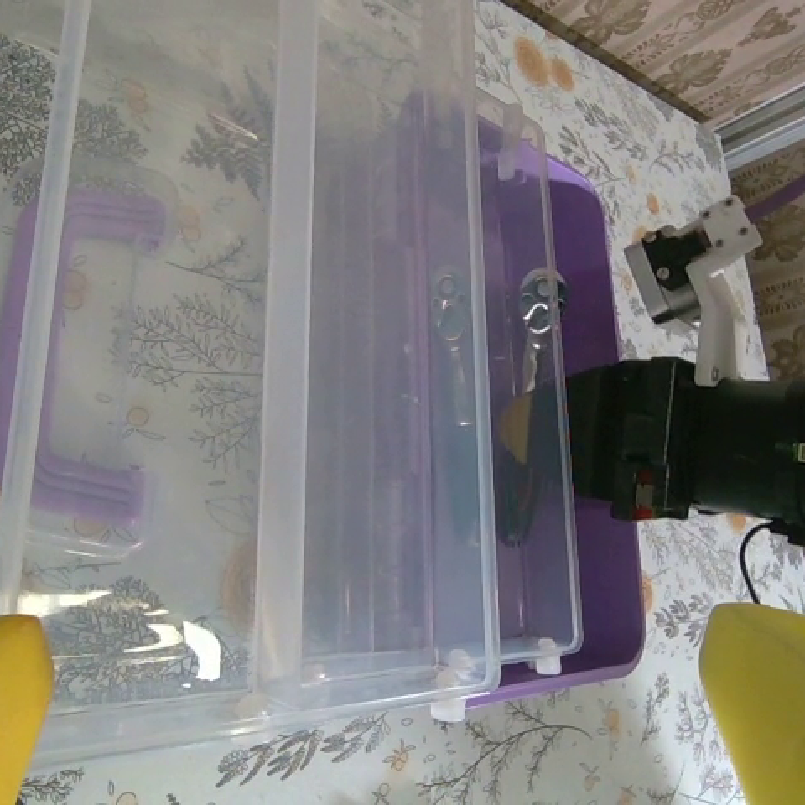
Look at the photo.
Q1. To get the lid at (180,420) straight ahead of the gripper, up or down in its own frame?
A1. It's down in the gripper's frame.

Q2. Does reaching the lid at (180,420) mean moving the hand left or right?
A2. Pretty sure it's left.

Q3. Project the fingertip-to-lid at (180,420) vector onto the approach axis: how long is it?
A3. Close to 6.7 in.

